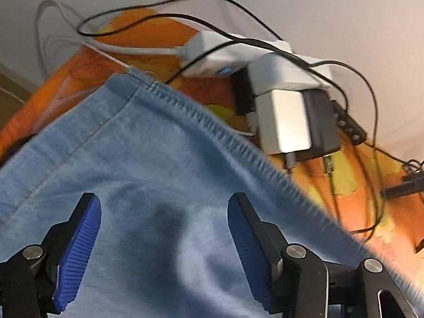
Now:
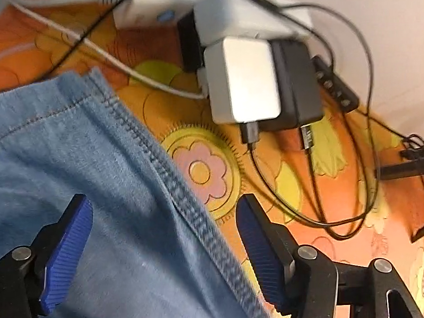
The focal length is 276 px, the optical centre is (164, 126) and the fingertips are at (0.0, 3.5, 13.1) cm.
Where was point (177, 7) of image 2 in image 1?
[235, 64]
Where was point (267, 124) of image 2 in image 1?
[300, 155]
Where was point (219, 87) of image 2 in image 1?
[268, 126]
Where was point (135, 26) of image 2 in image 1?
[199, 76]
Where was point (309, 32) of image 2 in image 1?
[330, 82]
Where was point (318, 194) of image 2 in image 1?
[338, 209]
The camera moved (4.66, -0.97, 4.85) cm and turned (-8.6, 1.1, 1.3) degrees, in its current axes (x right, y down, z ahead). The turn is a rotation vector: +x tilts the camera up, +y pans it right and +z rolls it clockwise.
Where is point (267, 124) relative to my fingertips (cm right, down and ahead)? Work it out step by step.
In image 1: (300, 155)
Lens distortion: too large to triangulate
Depth by eye ≈ 17.7 cm
Right of the camera ≈ 6.9 cm
Down from the camera ≈ -0.1 cm
Offset = (right, down, depth) - fingertips = (6.9, -0.1, 17.7) - (0.0, 3.5, 13.1) = (6.9, -3.6, 4.6) cm
If I closed now, would that point be between the fingertips? no
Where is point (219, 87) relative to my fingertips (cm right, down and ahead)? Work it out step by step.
In image 1: (268, 126)
Lens distortion: too large to triangulate
Depth by eye ≈ 16.3 cm
Right of the camera = (x - centre x) · depth / focal length = (219 - 164) · 16.3 / 276 = 3.2 cm
Down from the camera = (y - centre y) · depth / focal length = (87 - 126) · 16.3 / 276 = -2.3 cm
Offset = (right, down, depth) - fingertips = (3.2, -2.3, 16.3) - (0.0, 3.5, 13.1) = (3.2, -5.8, 3.2) cm
If I closed now, would that point be between the fingertips? no
